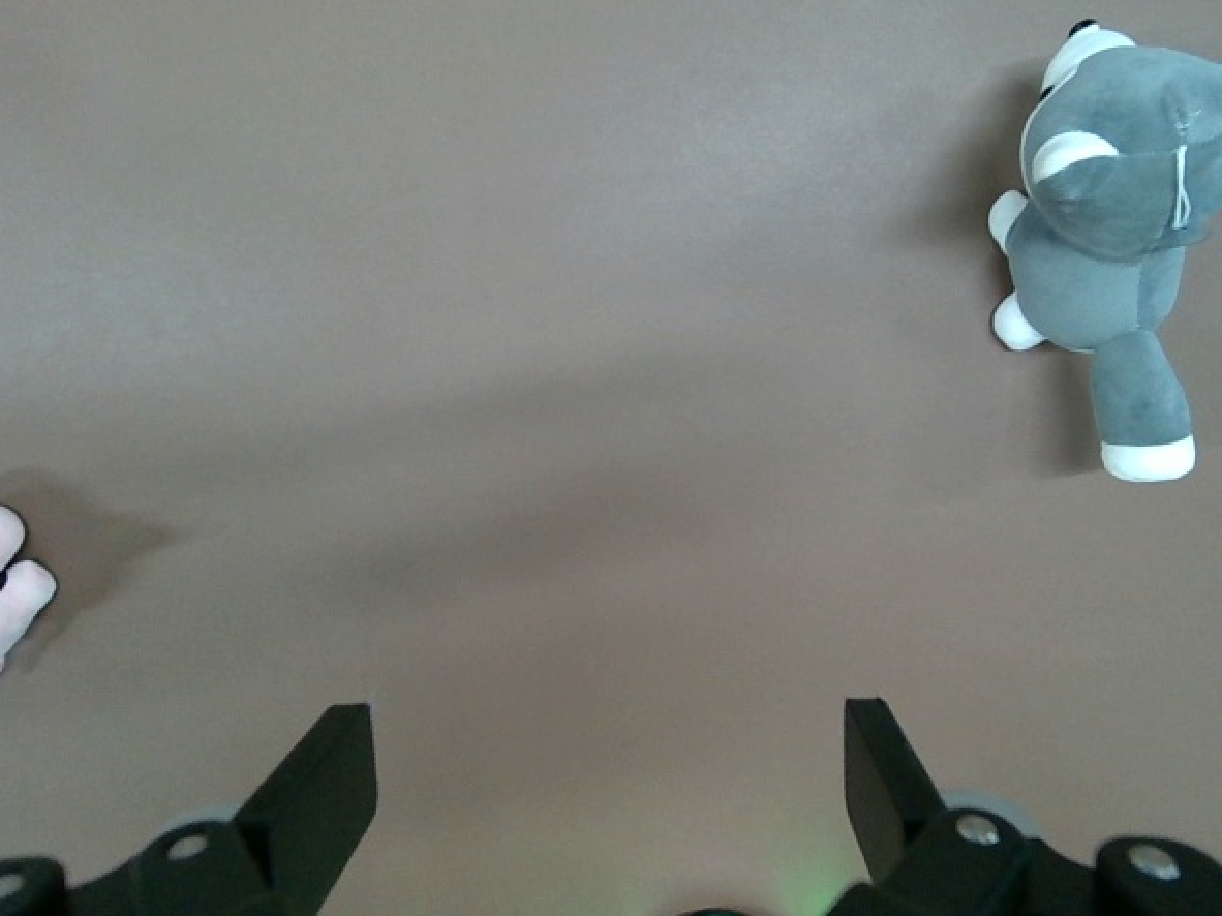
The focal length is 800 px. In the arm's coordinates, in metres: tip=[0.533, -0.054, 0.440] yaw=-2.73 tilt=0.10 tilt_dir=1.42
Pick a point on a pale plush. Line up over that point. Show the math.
Pale plush: pixel (1142, 139)
Spot straight below the gripper: (672, 385)
Gap right in the picture: about 0.252 m
Gap up in the picture: about 0.152 m
Picture right, in the arm's axes = (cos(yaw), sin(yaw)) = (cos(-2.73), sin(-2.73)) = (-0.916, -0.400)
Picture up, in the arm's axes = (-sin(yaw), cos(yaw)) = (0.400, -0.916)
Move = gap right * picture right + gap up * picture up = 0.252 * (-0.916, -0.400) + 0.152 * (0.400, -0.916) = (-0.170, -0.240) m
Goal = tip + move = (0.533, -0.054) + (-0.170, -0.240) = (0.363, -0.294) m
Length of the move = sqrt((-0.170)^2 + (-0.240)^2) = 0.294 m
Lined up to begin with (within 0.02 m)? 0.294 >= 0.02, so no
